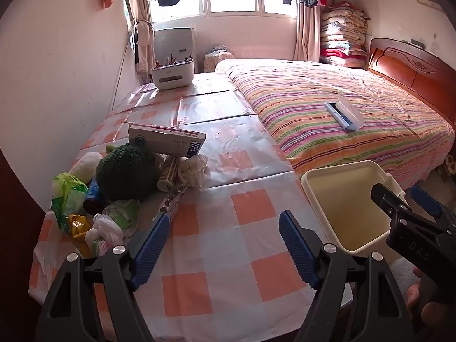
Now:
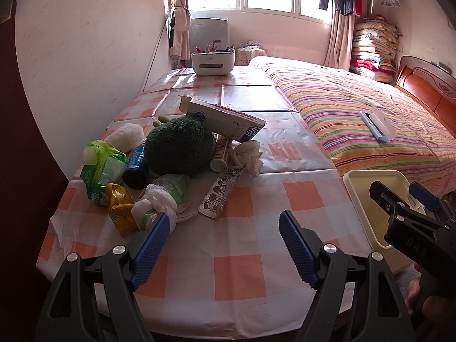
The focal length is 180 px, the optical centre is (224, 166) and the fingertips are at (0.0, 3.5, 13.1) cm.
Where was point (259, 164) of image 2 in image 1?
[202, 179]
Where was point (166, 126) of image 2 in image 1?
[109, 156]
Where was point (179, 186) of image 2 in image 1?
[125, 212]
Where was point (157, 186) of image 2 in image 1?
[102, 215]
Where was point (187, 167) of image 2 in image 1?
[134, 192]
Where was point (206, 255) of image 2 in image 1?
[155, 274]
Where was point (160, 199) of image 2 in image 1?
[104, 228]
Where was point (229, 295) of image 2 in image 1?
[176, 312]
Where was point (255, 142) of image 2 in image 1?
[199, 156]
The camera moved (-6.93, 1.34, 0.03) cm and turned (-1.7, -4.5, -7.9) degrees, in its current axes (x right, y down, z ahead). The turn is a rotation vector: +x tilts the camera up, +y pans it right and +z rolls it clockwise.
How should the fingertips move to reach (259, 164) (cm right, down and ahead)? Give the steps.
In image 1: (202, 179)
Lens distortion: small
With the camera's turn undone = (202, 179) rotated by (1.7, 4.5, 7.9) degrees = (215, 171)
Shift in x = 215 - 259 = -44 px
Pixels from centre = 215 - 224 = -9 px
Depth = (focal length * move right - pixels from centre * move ahead) / shift = (180 * (-6.93) - (-9) * 0.03) / (-44) = (-1247.4 - (-0.27)) / (-44) = -1247.13 / (-44) = 28.3 cm
Right of the camera = (x - centre x) * depth / focal length = (259 - 224) * 28.3 / 180 = 5.5 cm
Down from the camera = (y - centre y) * depth / focal length = (164 - 166) * 28.3 / 180 = -0.3 cm
Offset = (right, down, depth) - fingertips = (5.5, -0.3, 28.3) - (0.0, 3.5, 13.1) = (5.5, -3.8, 15.2) cm
Between the fingers? no
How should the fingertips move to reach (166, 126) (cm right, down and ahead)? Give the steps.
In image 1: (109, 156)
Lens distortion: too large to triangulate
Estimated depth ≈ 24.4 cm
Right of the camera ≈ -8.3 cm
Down from the camera ≈ -5.8 cm
Offset = (right, down, depth) - fingertips = (-8.3, -5.8, 24.4) - (0.0, 3.5, 13.1) = (-8.3, -9.3, 11.3) cm
Between the fingers? no
